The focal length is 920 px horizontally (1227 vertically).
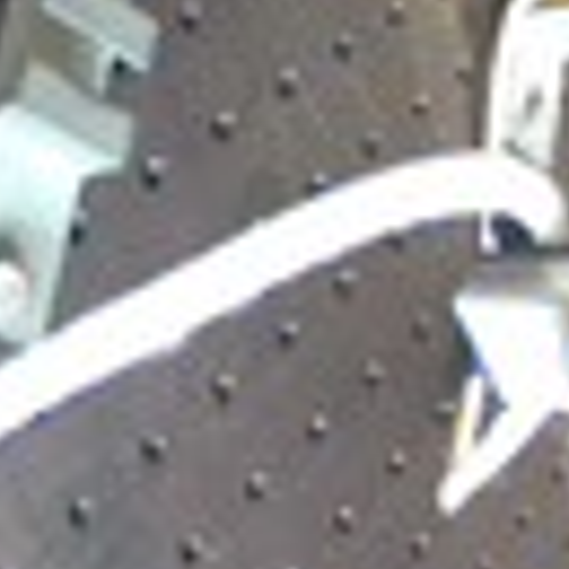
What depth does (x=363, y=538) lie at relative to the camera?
287 millimetres

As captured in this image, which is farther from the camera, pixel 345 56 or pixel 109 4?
pixel 345 56

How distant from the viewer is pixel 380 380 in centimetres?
29.2

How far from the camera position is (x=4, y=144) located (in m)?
0.22

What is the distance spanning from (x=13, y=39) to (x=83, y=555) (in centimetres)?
10.0

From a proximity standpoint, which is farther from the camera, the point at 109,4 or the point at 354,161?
the point at 354,161

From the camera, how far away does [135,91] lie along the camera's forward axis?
9.47 inches

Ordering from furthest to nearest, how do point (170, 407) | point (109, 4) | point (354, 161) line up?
point (354, 161), point (170, 407), point (109, 4)

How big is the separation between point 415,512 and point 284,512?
5.5cm

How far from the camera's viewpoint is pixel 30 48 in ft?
0.71

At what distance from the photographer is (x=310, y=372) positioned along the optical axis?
275 mm

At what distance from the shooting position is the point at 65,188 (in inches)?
8.91

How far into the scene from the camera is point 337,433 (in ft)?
0.92

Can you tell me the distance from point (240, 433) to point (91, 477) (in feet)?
0.15

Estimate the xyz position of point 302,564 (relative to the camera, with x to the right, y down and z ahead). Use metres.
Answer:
(0.005, 0.063, 0.273)

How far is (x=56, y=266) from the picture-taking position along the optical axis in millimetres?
225

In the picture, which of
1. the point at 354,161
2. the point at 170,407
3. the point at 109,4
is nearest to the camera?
the point at 109,4

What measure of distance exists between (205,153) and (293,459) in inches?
2.86

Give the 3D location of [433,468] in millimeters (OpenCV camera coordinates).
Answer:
(50, 47, 306)

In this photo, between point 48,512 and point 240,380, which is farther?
point 240,380

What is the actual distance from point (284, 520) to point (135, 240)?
0.255 ft

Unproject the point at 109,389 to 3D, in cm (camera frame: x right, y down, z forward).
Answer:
(-4.6, 2.1, 23.6)
